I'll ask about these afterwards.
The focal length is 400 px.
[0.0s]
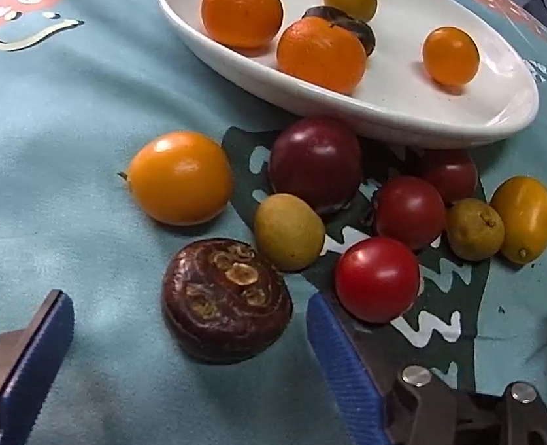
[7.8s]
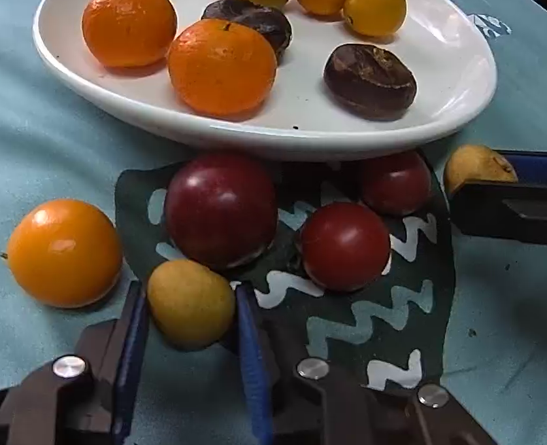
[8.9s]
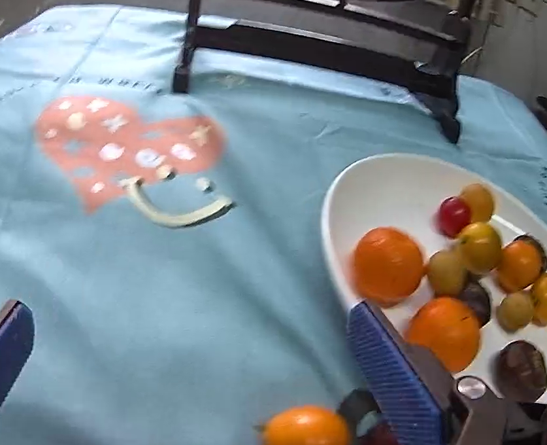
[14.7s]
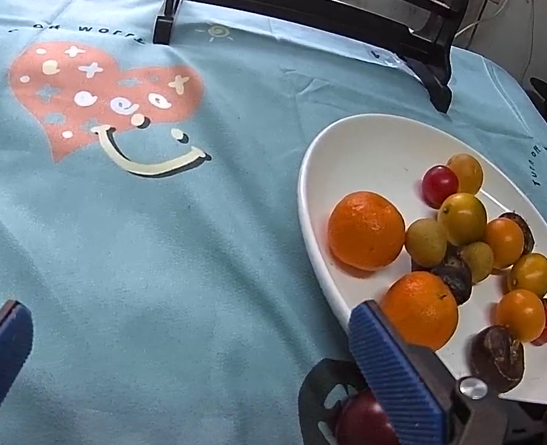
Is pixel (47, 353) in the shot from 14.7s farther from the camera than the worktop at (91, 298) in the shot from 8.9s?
nope
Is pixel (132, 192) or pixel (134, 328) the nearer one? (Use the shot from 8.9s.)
pixel (134, 328)
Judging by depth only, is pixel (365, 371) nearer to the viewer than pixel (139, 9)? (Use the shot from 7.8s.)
yep
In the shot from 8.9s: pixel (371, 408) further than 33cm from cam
nope
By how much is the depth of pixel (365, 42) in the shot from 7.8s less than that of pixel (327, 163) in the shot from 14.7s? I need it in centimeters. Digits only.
4
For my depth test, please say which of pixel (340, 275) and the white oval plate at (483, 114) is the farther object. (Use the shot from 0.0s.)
white oval plate at (483, 114)
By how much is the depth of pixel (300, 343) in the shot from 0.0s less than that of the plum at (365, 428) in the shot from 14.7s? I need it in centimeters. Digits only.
2
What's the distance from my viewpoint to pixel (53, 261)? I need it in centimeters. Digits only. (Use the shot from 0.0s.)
13
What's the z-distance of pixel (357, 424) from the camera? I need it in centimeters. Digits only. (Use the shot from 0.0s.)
8
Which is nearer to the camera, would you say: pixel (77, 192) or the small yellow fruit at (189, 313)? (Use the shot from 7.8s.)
small yellow fruit at (189, 313)
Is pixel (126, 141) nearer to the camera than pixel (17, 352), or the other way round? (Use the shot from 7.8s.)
pixel (17, 352)
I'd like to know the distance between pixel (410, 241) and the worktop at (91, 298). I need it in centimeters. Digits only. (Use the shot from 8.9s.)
18
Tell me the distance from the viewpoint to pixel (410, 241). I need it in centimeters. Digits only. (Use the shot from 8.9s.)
23
